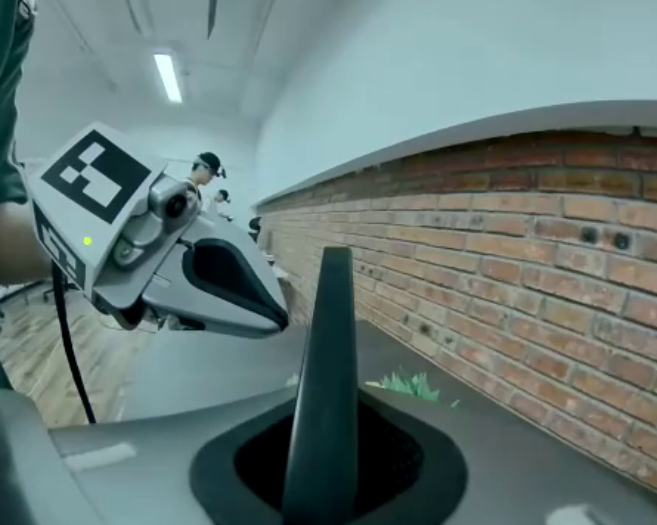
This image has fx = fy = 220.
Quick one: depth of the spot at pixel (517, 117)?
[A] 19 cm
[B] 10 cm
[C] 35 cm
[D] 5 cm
C
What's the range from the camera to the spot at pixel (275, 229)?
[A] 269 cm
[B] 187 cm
A
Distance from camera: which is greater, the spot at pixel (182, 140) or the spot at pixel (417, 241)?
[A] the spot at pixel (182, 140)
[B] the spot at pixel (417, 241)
A
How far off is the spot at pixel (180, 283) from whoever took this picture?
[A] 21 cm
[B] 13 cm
B
